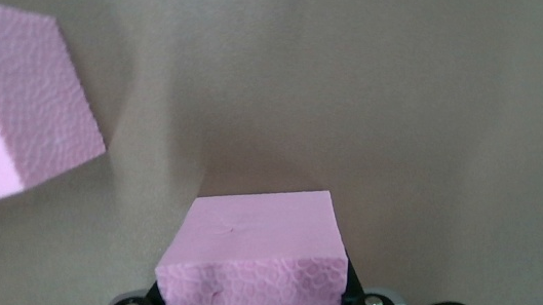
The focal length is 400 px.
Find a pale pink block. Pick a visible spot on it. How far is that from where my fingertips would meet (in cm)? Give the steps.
Where the fingertips would meet: at (261, 265), depth ≈ 16.4 cm
Pale pink block: at (251, 270), depth ≈ 11.7 cm
Forward = object depth - fingertip depth = 11.7 - 16.4 = -4.7 cm
Right of the fingertips ≈ 0.0 cm
Down from the fingertips ≈ -1.6 cm
Total distance = √(forward² + right² + down²) = √((-4.7)² + 0.0² + (-1.6)²) = 5.0 cm
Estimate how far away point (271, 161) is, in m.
0.18
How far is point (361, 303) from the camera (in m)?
0.11
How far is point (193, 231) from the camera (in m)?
0.14
